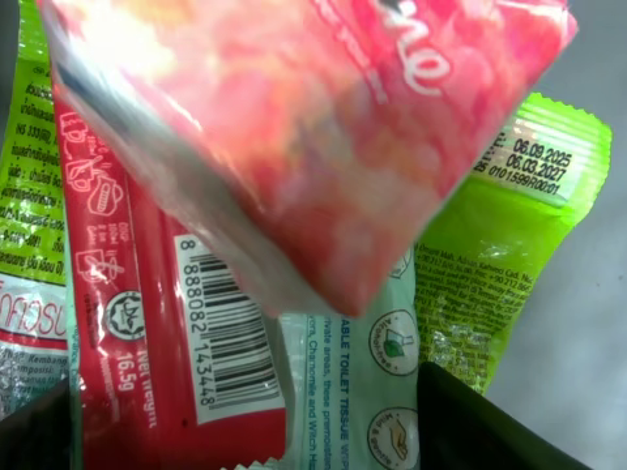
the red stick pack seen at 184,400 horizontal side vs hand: left
